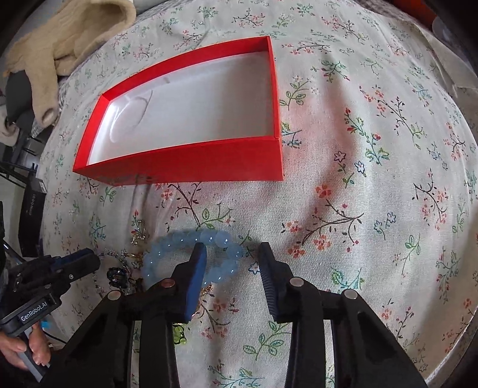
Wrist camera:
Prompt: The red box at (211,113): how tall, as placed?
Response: approx. 5.7 cm

